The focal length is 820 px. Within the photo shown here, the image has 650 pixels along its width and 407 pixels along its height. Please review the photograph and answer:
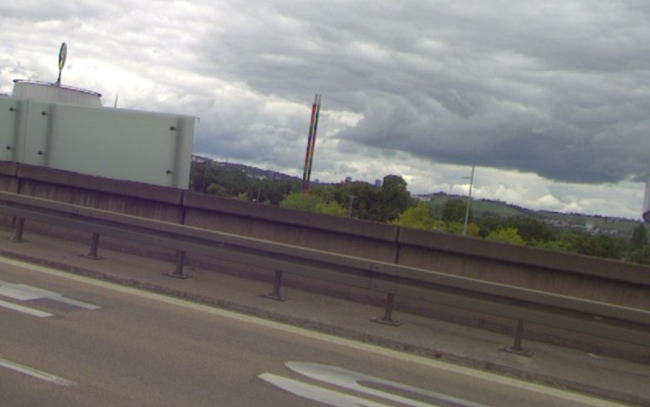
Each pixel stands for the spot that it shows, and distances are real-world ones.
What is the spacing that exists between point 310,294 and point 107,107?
415 centimetres

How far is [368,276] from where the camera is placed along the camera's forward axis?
363 inches

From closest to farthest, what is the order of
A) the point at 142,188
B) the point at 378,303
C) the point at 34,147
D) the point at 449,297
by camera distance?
the point at 449,297 → the point at 378,303 → the point at 142,188 → the point at 34,147

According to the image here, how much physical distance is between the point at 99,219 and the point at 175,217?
1382 millimetres

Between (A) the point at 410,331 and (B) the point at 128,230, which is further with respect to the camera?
(B) the point at 128,230

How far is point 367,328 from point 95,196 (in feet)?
16.5

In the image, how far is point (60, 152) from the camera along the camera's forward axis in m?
12.1

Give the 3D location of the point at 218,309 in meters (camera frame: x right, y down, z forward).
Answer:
(-1.17, 1.11, 8.90)

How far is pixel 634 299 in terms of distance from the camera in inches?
380

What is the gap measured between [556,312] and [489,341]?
0.89 m

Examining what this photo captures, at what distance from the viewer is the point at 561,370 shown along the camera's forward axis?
8470mm

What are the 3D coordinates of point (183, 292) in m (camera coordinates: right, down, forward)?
(-1.62, 0.98, 9.28)

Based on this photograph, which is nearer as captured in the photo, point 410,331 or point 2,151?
point 410,331

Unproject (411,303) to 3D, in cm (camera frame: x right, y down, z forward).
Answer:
(99, 115, 1039)

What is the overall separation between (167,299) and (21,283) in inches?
63.4

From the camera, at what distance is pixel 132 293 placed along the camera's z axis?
9088 millimetres

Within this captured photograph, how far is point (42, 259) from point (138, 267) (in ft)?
4.18

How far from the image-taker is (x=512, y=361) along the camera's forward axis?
331 inches

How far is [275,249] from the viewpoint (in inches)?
374

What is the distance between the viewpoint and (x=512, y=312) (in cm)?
870

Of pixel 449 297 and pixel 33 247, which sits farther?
pixel 33 247

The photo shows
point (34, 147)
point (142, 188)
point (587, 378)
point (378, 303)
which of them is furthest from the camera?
point (34, 147)

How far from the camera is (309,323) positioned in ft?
28.9
